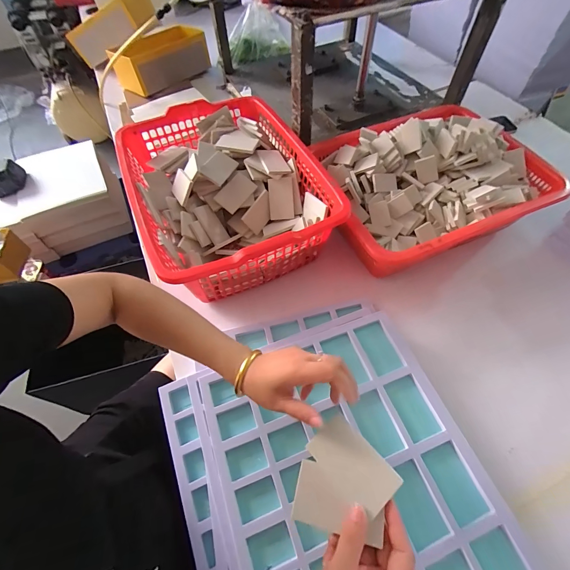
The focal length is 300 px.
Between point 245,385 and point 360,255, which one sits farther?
point 360,255

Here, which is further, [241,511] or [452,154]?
[452,154]

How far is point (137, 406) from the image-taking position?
544mm

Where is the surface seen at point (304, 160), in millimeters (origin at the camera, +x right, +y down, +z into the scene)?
(42, -266, 639)

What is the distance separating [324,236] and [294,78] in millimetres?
326

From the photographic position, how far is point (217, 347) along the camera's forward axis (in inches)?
15.16

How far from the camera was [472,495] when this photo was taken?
405mm

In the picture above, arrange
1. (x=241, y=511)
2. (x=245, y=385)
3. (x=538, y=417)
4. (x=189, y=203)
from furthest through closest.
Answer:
(x=189, y=203) > (x=538, y=417) > (x=241, y=511) > (x=245, y=385)

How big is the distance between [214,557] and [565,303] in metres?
0.739

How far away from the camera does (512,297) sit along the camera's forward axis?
612 millimetres

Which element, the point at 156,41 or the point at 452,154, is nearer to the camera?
the point at 452,154

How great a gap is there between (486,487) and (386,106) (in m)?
0.869

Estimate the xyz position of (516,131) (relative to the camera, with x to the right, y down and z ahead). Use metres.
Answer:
(0.670, -0.444, 0.865)

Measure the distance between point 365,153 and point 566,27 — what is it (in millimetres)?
793

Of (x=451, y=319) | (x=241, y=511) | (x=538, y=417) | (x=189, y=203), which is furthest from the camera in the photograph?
(x=189, y=203)

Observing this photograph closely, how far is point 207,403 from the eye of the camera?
0.477 metres

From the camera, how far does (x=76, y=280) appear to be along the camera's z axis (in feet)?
1.184

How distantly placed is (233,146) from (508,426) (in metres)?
0.757

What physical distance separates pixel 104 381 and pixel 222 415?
44.6cm

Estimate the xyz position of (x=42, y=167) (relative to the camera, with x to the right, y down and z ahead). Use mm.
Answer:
(-1107, -534, 1361)

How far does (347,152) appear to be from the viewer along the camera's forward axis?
679 mm

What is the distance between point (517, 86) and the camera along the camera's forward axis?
100.2 cm

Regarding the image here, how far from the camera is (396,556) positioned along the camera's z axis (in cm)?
26.8
